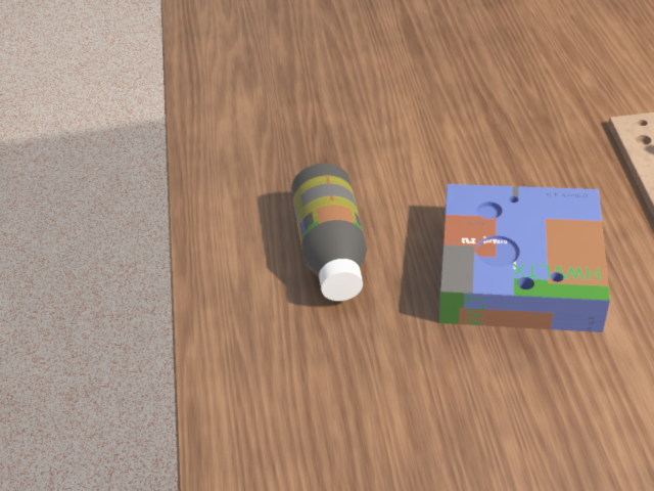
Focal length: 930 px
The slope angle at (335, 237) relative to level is 26°.
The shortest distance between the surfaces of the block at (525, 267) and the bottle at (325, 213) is 5.6 cm.
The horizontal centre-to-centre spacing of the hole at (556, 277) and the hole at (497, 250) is 4.6 cm.
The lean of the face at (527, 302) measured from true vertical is 0°.
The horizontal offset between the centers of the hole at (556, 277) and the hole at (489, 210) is 8.0 cm.
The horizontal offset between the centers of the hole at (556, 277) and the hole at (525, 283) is 2.3 cm.
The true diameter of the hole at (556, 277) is 0.9 cm.
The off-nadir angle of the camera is 45°.
